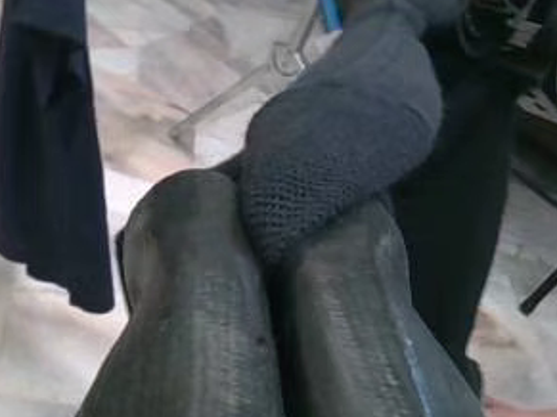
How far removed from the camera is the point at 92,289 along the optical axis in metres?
0.918

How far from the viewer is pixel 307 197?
81 millimetres

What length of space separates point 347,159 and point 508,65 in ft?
0.784

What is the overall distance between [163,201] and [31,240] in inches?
35.25

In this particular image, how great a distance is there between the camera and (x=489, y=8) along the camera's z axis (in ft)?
1.000

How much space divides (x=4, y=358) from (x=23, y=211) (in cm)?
24.2

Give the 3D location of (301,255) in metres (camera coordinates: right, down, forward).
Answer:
(0.002, 0.005, 0.076)

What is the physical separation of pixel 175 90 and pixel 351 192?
5.139 ft

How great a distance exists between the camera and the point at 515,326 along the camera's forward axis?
1.498 metres

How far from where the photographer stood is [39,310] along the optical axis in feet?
3.621

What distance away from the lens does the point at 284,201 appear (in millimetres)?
80

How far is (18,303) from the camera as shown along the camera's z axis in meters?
1.102

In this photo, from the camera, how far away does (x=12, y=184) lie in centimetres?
89.1

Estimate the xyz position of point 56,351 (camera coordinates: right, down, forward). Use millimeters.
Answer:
(-315, 205, 1063)

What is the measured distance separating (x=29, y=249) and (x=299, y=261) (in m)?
0.916

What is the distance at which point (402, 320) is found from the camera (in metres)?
0.070

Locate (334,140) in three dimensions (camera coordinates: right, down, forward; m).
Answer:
(0.006, -0.008, 0.087)
